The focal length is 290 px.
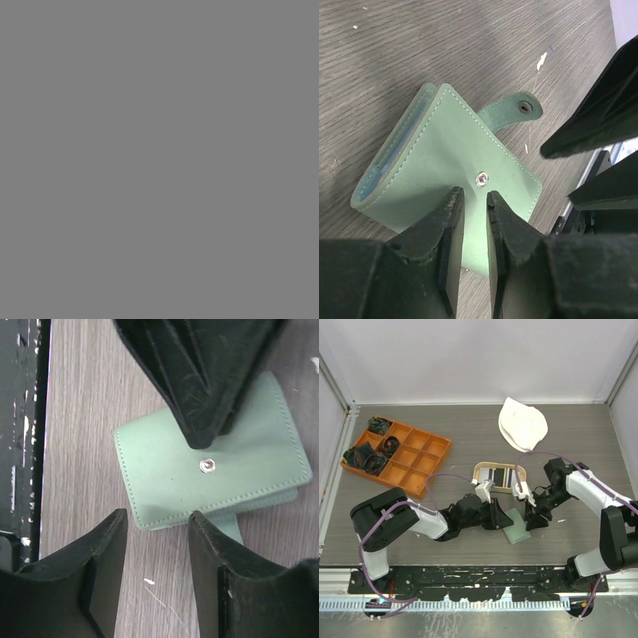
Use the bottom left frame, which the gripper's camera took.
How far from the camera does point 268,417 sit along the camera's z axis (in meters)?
0.164

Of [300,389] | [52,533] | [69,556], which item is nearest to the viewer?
[69,556]

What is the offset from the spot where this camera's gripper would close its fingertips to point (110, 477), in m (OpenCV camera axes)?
(-0.034, -0.021, 0.066)

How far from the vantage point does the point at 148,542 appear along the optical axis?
21.1 centimetres

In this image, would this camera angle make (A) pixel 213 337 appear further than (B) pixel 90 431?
No

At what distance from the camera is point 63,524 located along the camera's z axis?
0.229 m

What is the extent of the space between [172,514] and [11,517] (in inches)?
5.93

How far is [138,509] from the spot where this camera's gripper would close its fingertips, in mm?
28

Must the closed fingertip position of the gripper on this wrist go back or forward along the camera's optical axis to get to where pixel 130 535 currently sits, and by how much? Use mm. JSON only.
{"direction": "forward", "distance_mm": 65}

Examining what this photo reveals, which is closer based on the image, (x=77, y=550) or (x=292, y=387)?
(x=77, y=550)

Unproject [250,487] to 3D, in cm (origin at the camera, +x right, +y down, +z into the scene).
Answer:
(5.1, 0.5, 16.0)

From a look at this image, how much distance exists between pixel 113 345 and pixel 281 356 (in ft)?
0.378

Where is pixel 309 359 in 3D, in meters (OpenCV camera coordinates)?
(0.092, -0.074, 0.176)

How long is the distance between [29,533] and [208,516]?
0.150 meters

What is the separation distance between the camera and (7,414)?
235mm

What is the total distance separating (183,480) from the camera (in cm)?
16.9

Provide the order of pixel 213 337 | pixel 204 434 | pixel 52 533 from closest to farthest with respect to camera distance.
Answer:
pixel 213 337, pixel 204 434, pixel 52 533

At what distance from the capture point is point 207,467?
166mm

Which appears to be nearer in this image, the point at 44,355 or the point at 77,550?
the point at 77,550

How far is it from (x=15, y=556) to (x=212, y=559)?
0.209 metres

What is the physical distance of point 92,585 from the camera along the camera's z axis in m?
0.075

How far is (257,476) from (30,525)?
18.3 cm

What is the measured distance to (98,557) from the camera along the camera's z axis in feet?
0.278

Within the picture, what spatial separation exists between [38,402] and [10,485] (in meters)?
0.072

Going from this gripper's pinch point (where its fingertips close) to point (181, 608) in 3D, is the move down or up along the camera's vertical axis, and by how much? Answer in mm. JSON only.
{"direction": "down", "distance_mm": 75}

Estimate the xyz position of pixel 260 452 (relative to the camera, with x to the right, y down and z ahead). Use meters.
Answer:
(0.057, -0.014, 0.161)

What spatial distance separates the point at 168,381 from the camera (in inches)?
5.58
